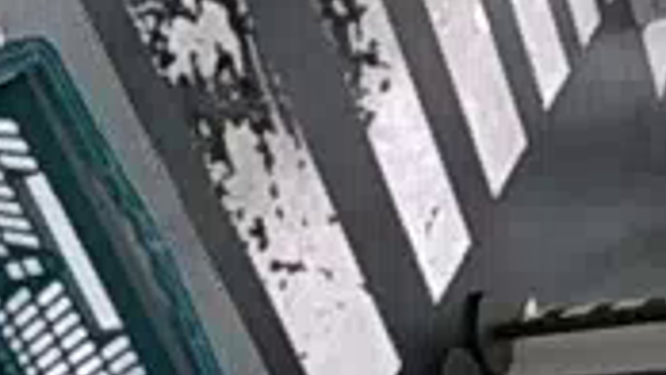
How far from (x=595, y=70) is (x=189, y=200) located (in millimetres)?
3650

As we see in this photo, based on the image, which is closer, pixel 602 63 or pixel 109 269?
pixel 109 269

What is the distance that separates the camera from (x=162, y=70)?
1.789 m

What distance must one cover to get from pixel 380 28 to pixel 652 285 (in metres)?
3.290

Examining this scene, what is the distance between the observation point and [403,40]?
2.818 metres

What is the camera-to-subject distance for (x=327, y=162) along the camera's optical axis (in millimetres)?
2274

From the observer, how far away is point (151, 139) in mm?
1714

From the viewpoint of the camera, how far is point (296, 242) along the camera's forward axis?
2082 mm

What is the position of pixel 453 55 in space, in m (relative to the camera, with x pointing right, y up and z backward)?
(0.443, 0.481, -3.176)

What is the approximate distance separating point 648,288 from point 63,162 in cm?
521.6

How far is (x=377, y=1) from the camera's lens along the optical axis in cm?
270.7

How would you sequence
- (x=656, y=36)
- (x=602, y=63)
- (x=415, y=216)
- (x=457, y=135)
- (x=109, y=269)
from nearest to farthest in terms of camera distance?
1. (x=109, y=269)
2. (x=415, y=216)
3. (x=457, y=135)
4. (x=602, y=63)
5. (x=656, y=36)

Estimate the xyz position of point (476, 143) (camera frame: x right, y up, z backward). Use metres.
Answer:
(0.536, 0.158, -3.188)

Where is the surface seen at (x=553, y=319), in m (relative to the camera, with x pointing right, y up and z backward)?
(0.753, -0.457, -2.848)

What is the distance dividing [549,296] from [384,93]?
142.8 cm

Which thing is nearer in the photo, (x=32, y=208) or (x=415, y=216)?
(x=32, y=208)

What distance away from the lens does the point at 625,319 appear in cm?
268.8

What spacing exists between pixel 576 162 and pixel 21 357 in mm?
4073

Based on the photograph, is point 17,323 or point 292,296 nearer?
point 17,323

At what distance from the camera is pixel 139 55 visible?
1739mm

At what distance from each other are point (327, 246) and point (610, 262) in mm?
2729

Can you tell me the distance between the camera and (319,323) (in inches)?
82.67

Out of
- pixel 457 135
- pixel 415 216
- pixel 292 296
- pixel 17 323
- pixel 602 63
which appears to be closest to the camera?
pixel 17 323
